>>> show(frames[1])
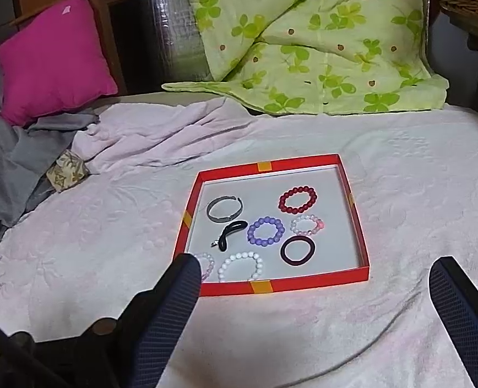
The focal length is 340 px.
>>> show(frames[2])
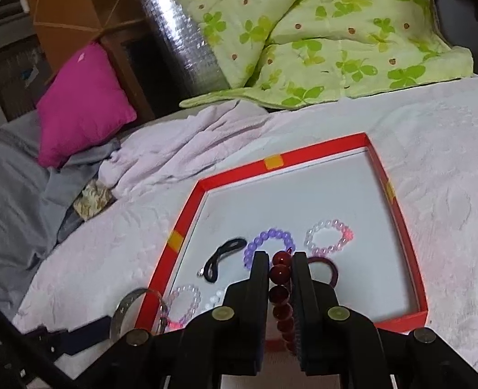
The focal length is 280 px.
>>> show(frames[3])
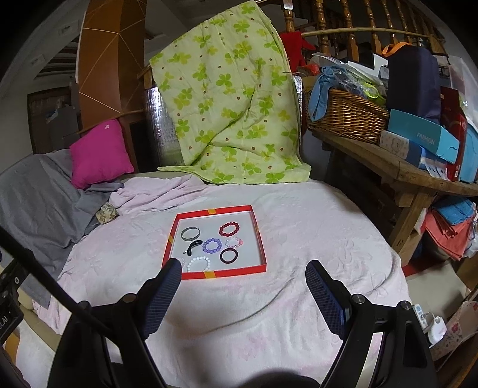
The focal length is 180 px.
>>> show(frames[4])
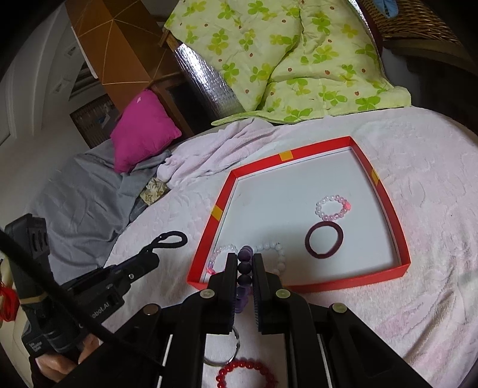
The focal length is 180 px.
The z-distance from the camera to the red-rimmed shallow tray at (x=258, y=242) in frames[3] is 51.8 centimetres.
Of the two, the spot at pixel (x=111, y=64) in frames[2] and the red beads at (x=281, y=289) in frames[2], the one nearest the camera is the red beads at (x=281, y=289) in frames[2].
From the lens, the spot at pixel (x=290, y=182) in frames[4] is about 31.6 centimetres away.
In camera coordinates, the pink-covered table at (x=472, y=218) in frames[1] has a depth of 44.2 centimetres.
